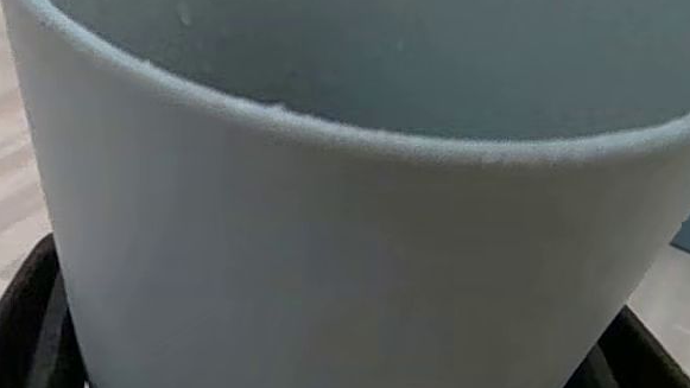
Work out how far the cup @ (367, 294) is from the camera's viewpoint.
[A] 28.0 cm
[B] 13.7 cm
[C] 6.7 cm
C
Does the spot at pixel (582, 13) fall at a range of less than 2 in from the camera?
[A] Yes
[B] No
B
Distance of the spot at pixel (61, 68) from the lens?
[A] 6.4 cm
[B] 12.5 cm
A
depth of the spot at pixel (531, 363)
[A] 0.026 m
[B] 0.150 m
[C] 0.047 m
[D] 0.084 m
D
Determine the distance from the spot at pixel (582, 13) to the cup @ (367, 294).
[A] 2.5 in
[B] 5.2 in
A
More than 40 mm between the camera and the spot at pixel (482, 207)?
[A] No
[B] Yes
B
